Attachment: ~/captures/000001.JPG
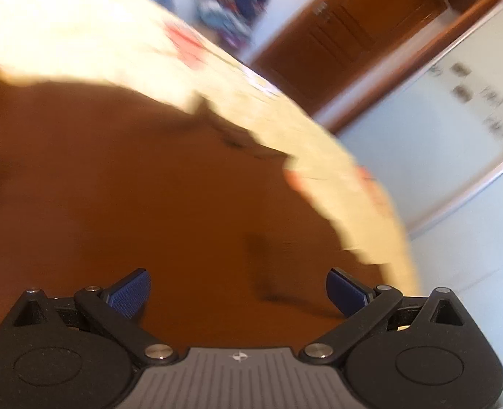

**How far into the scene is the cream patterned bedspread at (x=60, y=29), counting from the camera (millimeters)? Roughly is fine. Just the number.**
211

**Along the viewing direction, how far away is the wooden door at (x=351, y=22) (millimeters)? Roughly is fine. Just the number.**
1890

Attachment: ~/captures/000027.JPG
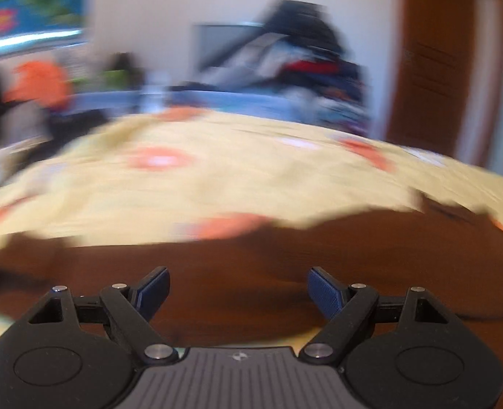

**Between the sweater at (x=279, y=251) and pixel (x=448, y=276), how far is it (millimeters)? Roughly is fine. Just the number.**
189

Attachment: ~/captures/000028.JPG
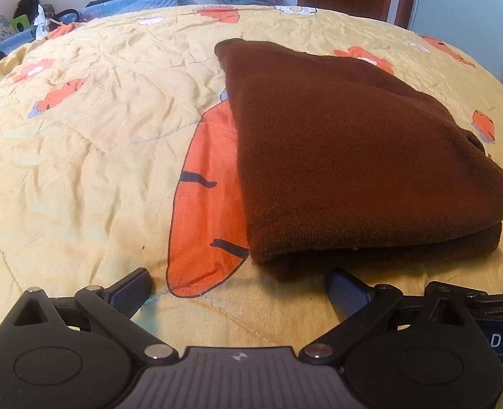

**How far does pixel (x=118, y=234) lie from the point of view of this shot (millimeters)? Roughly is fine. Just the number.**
160

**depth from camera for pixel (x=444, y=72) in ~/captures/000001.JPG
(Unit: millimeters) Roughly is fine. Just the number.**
1028

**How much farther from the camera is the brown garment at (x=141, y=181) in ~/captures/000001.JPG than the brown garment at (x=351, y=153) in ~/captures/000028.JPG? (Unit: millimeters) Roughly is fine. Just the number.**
43

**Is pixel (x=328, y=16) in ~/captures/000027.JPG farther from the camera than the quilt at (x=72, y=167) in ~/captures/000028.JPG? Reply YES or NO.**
YES.

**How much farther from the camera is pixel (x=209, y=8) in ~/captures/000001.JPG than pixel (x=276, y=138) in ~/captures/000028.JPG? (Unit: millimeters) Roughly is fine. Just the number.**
1281

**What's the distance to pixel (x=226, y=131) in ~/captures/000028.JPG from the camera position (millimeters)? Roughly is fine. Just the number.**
222

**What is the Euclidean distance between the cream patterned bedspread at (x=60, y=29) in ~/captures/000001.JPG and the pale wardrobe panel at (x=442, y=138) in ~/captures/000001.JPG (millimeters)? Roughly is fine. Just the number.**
1303

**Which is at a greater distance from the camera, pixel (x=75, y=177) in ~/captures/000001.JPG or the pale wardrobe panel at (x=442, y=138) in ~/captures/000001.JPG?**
pale wardrobe panel at (x=442, y=138) in ~/captures/000001.JPG

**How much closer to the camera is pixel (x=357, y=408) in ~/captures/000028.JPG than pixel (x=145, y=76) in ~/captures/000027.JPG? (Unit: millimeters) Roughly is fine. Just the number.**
2326

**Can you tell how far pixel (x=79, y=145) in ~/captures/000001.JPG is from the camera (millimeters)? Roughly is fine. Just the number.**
172

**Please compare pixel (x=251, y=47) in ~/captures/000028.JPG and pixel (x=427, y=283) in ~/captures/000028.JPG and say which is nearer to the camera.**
pixel (x=427, y=283) in ~/captures/000028.JPG

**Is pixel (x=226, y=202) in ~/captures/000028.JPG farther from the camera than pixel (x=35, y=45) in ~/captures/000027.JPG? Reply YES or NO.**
NO.

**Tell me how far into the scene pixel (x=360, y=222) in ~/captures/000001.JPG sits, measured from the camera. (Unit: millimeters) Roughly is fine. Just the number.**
497

